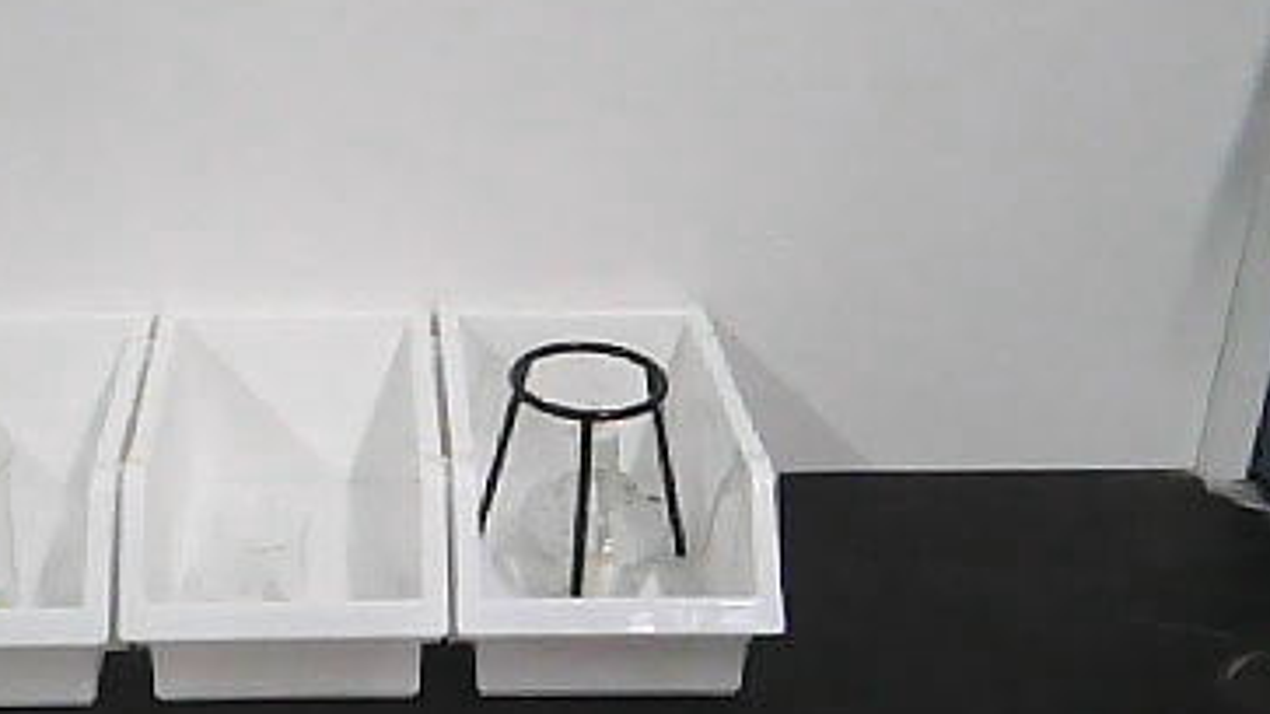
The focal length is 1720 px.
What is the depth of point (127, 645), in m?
0.800
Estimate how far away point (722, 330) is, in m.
0.989
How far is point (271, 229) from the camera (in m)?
0.967
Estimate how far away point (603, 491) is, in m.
0.902
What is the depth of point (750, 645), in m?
0.814
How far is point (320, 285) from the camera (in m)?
0.986
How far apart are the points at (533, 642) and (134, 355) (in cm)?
28.2
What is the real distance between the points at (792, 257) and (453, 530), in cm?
29.1
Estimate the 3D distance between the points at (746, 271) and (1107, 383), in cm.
23.9
